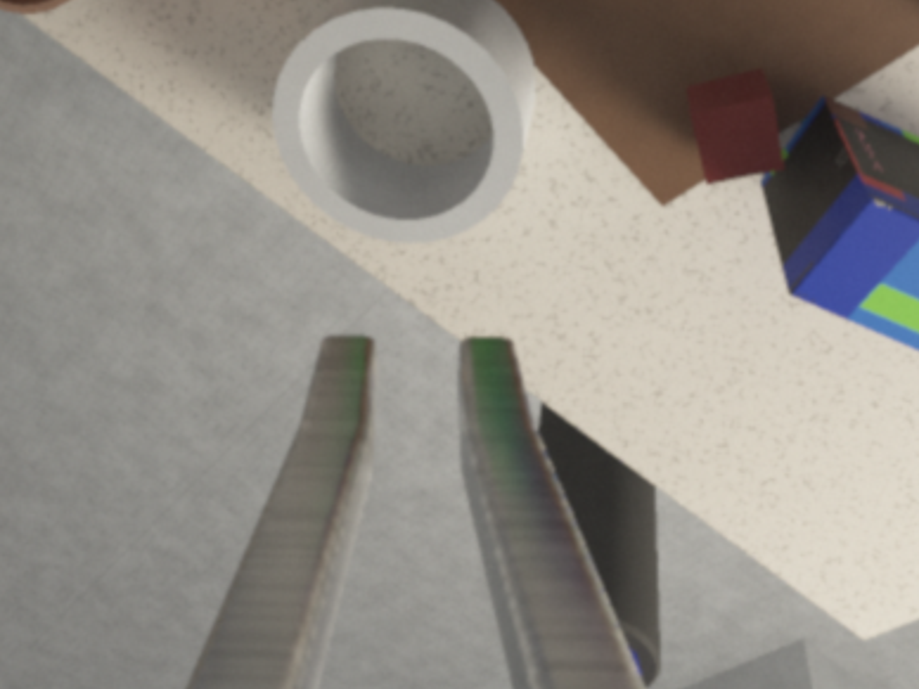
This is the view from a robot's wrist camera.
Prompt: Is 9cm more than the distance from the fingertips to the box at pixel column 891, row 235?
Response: nope

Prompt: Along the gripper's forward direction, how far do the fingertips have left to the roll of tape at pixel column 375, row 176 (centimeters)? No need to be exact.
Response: approximately 20cm

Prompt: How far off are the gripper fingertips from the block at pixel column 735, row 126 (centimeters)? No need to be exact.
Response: approximately 22cm

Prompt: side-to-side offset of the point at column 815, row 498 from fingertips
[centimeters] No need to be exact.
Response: right: 21cm

